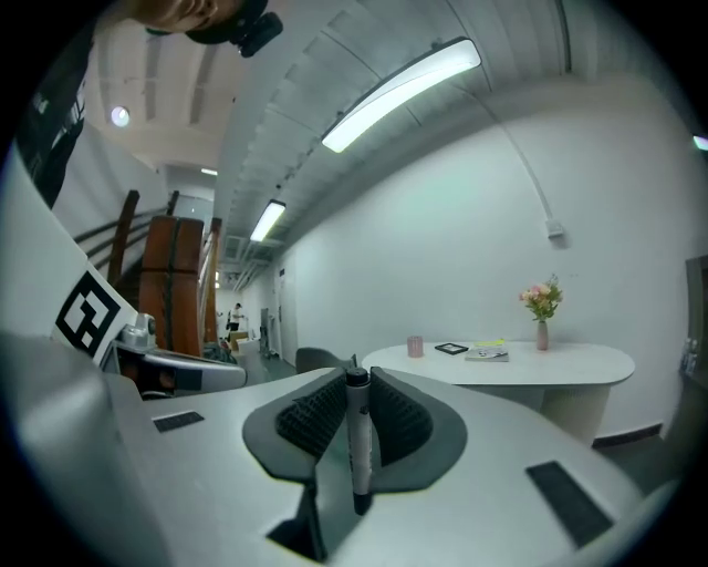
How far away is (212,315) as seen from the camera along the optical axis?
190.9cm

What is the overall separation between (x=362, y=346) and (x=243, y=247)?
327.8 cm

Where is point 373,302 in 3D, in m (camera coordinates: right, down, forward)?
(0.155, 0.164, 1.552)

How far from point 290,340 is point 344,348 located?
169.6cm

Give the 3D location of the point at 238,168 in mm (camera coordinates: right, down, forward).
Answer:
(-1191, -1172, 1276)

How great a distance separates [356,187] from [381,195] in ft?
1.394

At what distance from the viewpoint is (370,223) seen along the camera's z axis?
159.9 cm

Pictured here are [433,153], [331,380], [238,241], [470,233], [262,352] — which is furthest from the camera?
[262,352]

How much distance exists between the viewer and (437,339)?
3.621 feet

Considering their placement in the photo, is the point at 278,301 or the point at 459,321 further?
the point at 278,301

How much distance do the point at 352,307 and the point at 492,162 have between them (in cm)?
174.1

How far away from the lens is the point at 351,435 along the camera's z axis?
0.100 meters

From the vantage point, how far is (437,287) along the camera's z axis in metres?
1.124

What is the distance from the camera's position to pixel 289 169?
1710 millimetres

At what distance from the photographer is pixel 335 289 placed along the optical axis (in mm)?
1978

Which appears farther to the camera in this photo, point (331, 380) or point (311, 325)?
point (311, 325)

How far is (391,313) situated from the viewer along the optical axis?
1409 millimetres

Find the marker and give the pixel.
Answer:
(357,443)
